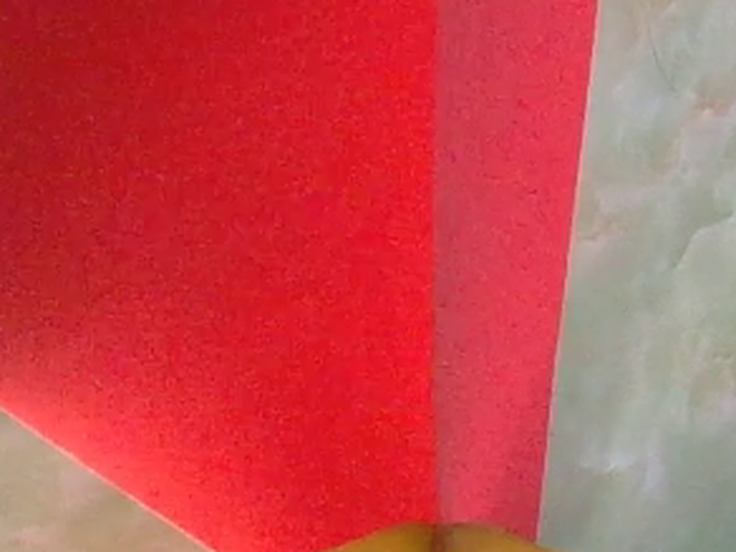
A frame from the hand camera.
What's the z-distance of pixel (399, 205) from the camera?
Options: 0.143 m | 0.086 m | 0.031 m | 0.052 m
0.086 m
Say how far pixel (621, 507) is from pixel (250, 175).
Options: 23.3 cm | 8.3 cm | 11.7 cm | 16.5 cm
16.5 cm
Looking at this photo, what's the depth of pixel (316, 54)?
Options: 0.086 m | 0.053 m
0.086 m
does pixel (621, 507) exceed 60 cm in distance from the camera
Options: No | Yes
No
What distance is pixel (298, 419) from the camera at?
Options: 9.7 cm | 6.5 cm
9.7 cm
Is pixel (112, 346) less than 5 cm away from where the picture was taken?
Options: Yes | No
No
